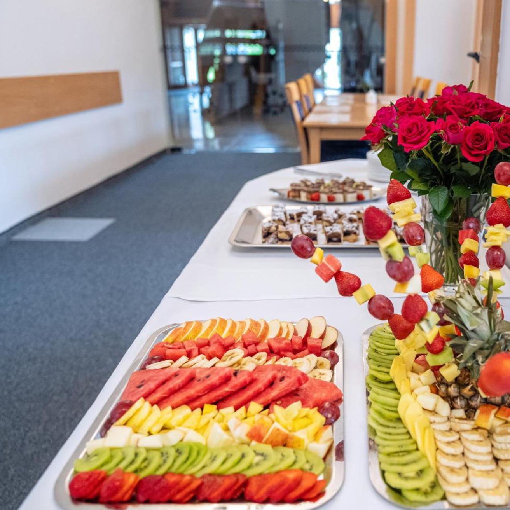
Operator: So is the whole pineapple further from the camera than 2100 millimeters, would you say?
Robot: No.
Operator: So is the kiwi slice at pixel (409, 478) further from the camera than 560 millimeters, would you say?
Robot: Yes.
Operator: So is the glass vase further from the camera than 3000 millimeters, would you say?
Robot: No.
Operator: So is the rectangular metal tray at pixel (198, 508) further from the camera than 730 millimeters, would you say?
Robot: Yes.
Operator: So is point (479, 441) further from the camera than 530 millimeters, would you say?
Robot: Yes.
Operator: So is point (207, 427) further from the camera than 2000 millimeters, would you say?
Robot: No.
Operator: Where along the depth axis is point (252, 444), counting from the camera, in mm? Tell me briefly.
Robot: 1044 millimeters or so.
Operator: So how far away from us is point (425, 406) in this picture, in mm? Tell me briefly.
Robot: Estimated at 1104 millimeters.
